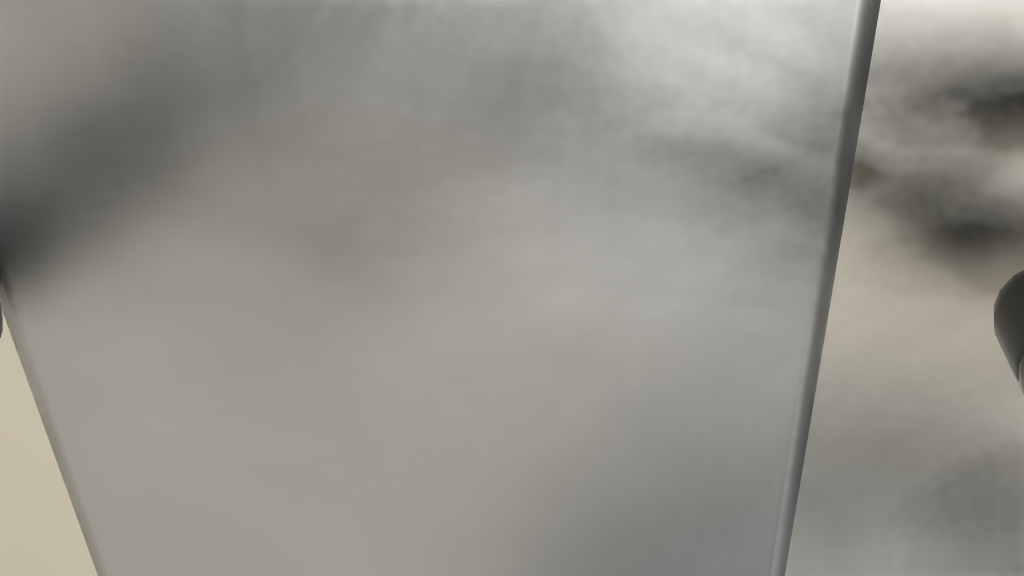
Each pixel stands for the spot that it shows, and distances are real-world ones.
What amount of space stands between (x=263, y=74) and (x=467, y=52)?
0.083ft

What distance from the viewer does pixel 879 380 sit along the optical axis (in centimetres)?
15.5

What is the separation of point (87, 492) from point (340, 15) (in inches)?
3.53

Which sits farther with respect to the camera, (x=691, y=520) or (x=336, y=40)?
(x=691, y=520)

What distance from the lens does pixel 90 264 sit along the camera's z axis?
13.4 centimetres

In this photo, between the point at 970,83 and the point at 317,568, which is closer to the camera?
the point at 970,83

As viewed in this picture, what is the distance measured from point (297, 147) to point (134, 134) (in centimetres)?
2.1

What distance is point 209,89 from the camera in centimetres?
12.1

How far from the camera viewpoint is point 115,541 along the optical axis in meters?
0.161

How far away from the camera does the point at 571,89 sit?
121 millimetres

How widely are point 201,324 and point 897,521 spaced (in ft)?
0.400

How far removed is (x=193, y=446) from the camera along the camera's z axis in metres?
0.151

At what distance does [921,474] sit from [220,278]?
0.390 ft

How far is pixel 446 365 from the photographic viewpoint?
5.64 inches

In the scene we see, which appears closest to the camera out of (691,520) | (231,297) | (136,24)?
(136,24)

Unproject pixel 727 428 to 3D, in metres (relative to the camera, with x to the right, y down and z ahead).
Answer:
(0.033, 0.022, 0.150)

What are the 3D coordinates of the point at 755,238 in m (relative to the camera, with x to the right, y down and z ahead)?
(0.033, -0.007, 0.132)

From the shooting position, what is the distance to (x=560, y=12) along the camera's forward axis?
0.116 meters

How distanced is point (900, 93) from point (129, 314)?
11.0 centimetres

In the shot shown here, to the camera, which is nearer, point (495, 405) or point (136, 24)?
point (136, 24)

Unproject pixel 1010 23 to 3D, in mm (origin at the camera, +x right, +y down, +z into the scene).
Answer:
(64, -34, 125)

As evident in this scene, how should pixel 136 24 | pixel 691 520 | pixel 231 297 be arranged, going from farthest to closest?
pixel 691 520
pixel 231 297
pixel 136 24

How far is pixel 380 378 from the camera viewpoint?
0.144 metres
